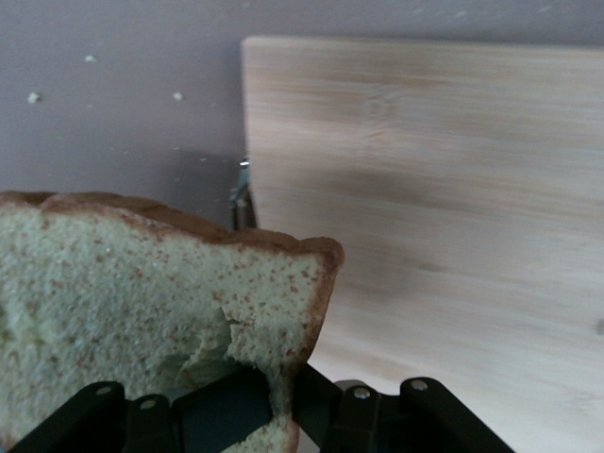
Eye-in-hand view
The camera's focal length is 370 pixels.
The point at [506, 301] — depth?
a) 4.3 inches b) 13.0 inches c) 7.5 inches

c

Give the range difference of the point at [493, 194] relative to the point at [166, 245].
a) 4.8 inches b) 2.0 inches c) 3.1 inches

b

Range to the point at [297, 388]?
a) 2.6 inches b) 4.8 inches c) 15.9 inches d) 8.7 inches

b

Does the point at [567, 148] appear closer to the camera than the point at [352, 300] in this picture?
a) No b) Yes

b

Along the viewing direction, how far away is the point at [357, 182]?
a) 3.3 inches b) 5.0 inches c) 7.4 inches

c

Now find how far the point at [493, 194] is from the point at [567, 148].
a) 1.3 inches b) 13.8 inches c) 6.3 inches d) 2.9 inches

a

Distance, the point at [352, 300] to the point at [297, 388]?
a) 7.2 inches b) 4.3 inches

b

